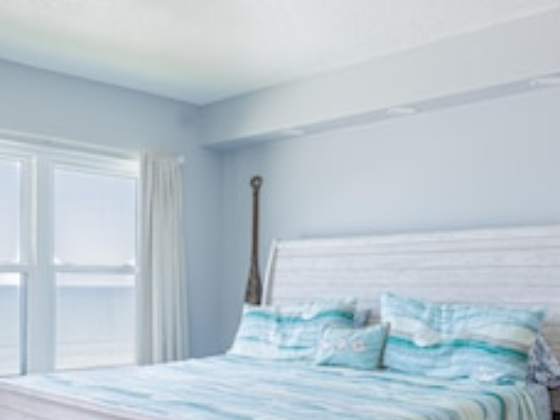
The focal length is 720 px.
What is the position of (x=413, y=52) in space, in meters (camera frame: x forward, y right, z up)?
(4.34, 0.76, 0.88)

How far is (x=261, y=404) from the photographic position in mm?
2837

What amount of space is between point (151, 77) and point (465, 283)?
2.45 m

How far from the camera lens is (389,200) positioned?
4666 millimetres

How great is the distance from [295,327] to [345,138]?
4.64ft

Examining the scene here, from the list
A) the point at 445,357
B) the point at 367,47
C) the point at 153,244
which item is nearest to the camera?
the point at 445,357

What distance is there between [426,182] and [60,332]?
8.45 feet

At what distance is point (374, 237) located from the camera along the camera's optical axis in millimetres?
4574

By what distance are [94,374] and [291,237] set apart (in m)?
2.04

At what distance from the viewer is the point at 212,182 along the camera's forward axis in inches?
227

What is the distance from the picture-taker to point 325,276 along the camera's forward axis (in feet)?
15.5

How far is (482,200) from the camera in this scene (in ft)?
13.9

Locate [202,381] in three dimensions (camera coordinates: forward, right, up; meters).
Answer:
(3.42, -0.38, -0.85)

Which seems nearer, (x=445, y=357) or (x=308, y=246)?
(x=445, y=357)

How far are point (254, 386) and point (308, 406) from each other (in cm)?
54

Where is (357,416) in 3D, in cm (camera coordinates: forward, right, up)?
(259, 28, -77)

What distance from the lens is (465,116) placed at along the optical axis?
14.3ft

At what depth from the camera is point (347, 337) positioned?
388 cm

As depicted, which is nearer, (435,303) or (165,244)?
(435,303)

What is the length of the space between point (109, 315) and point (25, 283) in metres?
0.68

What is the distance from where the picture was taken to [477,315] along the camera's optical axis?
11.9ft

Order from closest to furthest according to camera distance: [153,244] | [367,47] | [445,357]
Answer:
1. [445,357]
2. [367,47]
3. [153,244]

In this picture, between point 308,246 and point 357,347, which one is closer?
point 357,347
